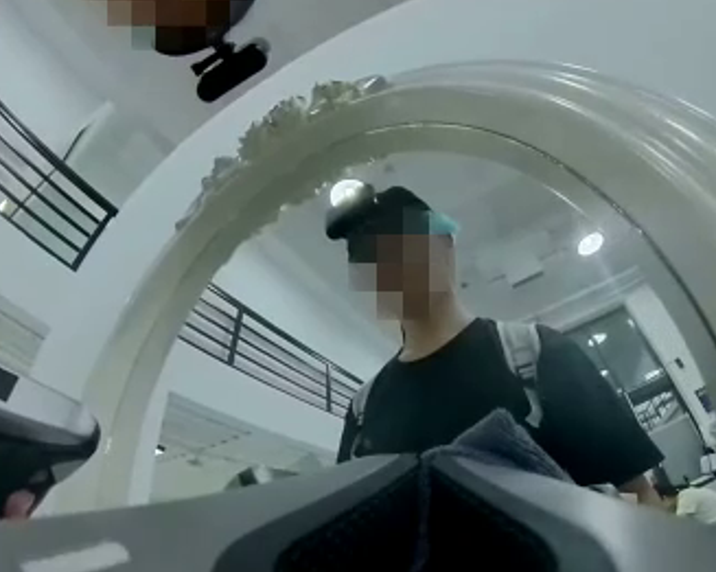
What's the as-the-crow-flies distance from the surface at [263, 147] to the surface at [261, 128]? 28 millimeters
distance camera the surface at [653, 154] 94 millimeters
Which is nearer to us in this shot, the surface at [699, 180] or the surface at [688, 505]? The surface at [699, 180]
The surface at [471, 121] is how far from the camera? 214 millimeters
What distance is there between the surface at [688, 505] and the surface at [601, 516]? 3321 millimeters
What is the distance between the camera and the surface at [263, 147]? 377 millimeters
